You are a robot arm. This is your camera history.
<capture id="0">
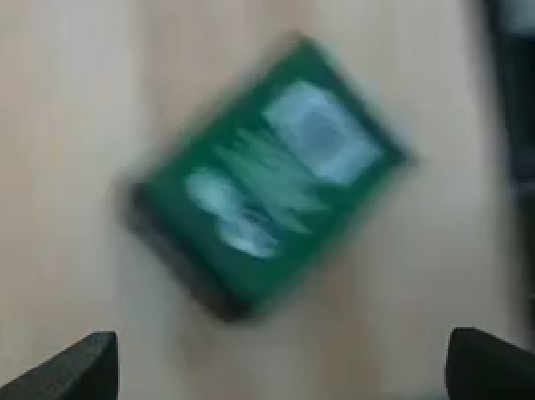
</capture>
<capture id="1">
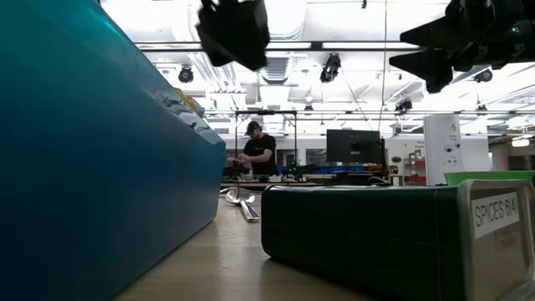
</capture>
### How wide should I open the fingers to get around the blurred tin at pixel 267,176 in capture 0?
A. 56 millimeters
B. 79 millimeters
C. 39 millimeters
A. 56 millimeters

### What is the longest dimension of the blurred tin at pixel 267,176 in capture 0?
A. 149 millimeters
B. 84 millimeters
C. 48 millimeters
B. 84 millimeters

